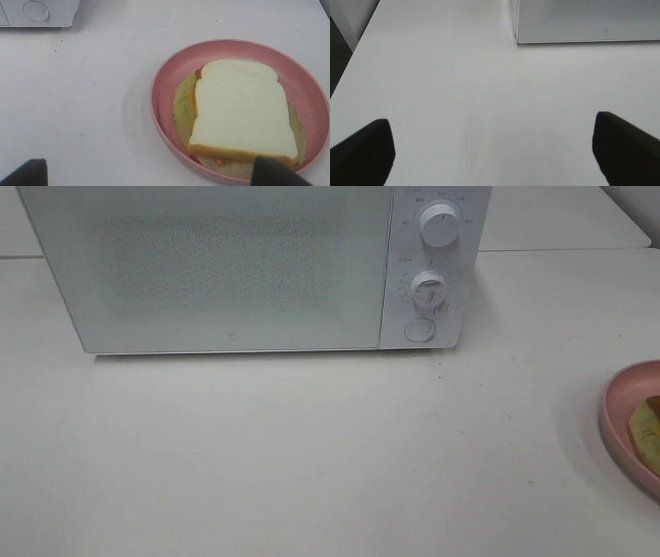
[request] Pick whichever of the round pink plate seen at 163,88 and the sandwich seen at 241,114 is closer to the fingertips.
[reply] sandwich
